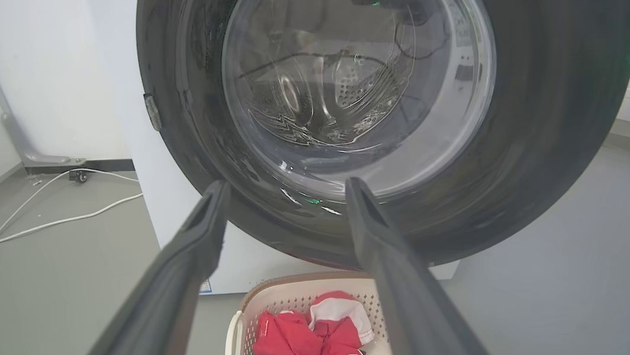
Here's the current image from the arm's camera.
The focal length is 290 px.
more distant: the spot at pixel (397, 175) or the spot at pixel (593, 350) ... the spot at pixel (593, 350)
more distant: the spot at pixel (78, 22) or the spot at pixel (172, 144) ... the spot at pixel (78, 22)
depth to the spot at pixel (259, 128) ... 44.9 cm
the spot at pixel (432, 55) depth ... 41.3 cm
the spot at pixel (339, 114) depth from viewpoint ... 47.4 cm
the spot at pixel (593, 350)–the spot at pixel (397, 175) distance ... 55.2 cm
